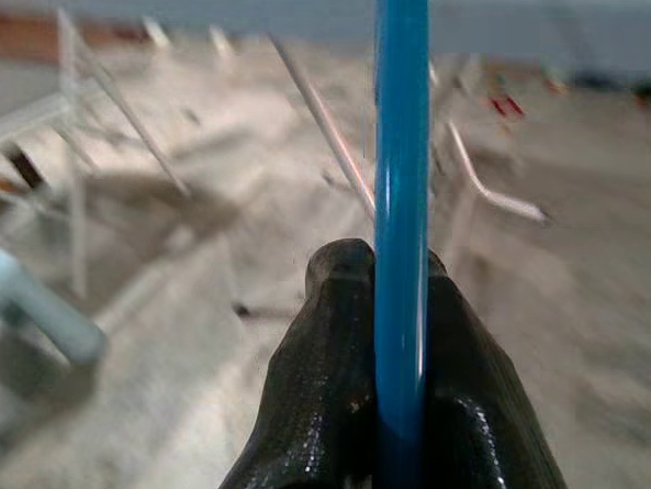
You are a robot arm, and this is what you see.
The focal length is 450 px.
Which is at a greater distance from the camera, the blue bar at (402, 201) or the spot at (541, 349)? the spot at (541, 349)
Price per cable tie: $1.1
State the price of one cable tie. $1.1
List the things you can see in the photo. A glossy bar, black gripper fingers, thin metal rods or legs, a pale rounded tube-like object and a greyish floor are in view.
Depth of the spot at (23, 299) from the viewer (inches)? 32.3 inches
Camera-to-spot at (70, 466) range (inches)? 32.4 inches
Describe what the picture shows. A close view from a gripper shows its dark fingers at a long upright bar, with a blurry pale floor and slanted metal rods behind.
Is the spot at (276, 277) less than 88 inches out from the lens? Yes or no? yes
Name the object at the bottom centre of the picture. It is a pair of shiny black gripper fingers.
